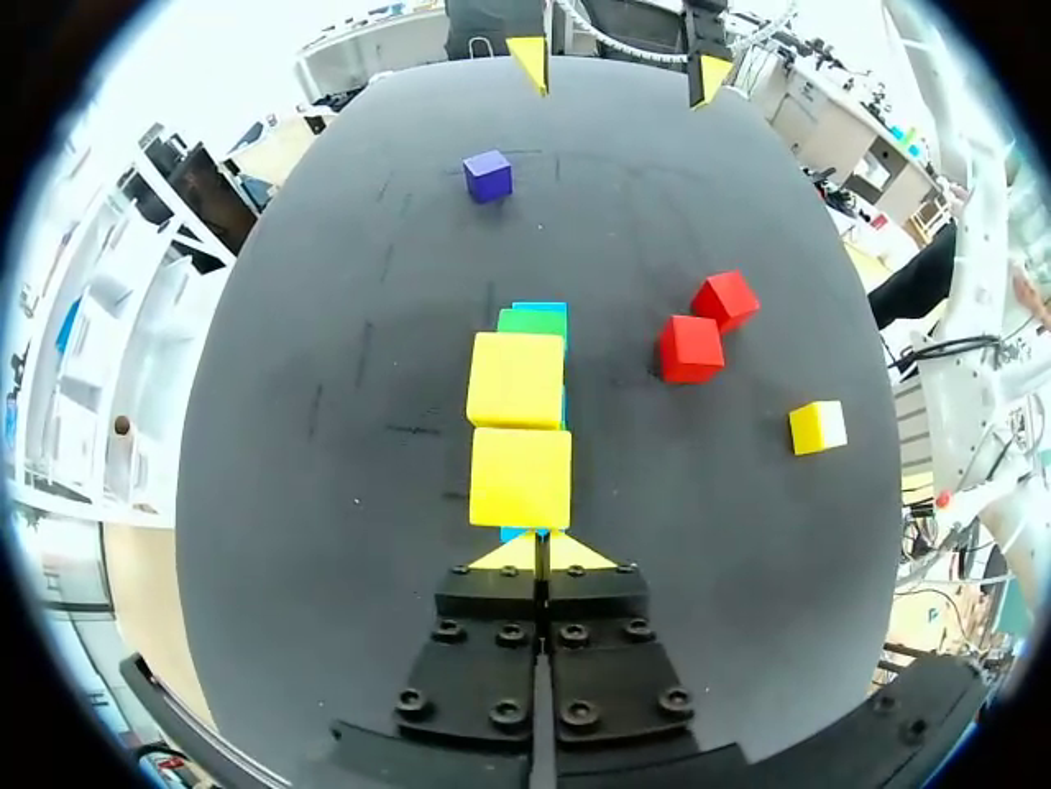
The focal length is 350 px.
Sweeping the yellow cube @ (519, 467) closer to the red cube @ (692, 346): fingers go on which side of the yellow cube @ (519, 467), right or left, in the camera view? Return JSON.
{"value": "left"}
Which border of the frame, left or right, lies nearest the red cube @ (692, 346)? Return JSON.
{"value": "right"}
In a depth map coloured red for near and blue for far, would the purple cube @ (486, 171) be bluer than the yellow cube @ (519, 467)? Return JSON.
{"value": "yes"}
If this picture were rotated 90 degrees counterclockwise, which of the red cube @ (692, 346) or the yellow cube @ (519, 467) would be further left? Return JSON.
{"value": "the red cube"}
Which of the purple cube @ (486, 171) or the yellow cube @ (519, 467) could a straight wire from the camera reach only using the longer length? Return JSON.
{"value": "the purple cube"}
